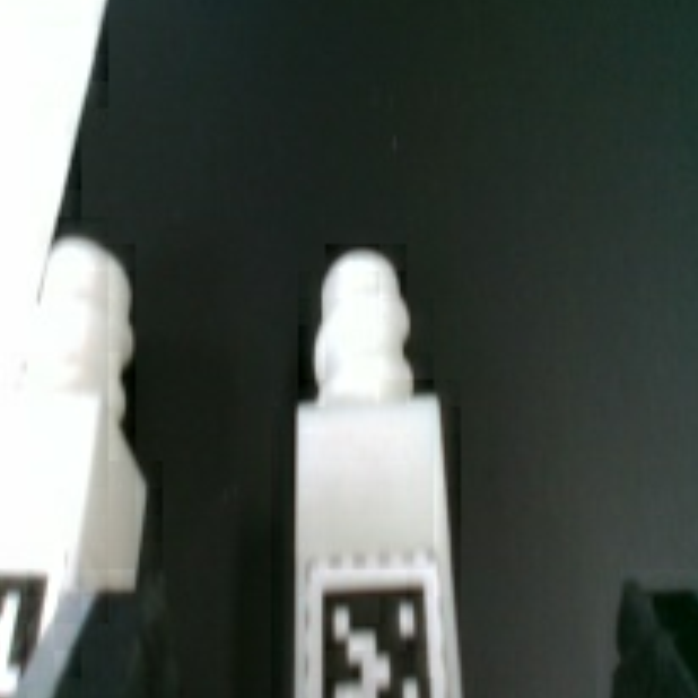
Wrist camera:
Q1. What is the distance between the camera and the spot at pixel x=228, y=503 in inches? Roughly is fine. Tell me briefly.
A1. Its depth is about 5 inches.

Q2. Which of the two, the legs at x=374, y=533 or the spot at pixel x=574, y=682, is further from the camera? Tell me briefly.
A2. I'd go with the spot at pixel x=574, y=682.

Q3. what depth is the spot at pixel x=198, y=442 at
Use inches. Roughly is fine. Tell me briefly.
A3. Approximately 6 inches.

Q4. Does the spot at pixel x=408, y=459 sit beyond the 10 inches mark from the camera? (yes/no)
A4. no

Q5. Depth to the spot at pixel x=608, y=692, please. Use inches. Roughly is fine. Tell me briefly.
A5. Somewhere near 5 inches.

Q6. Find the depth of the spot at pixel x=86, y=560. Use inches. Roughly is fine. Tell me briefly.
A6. I'd estimate 4 inches.

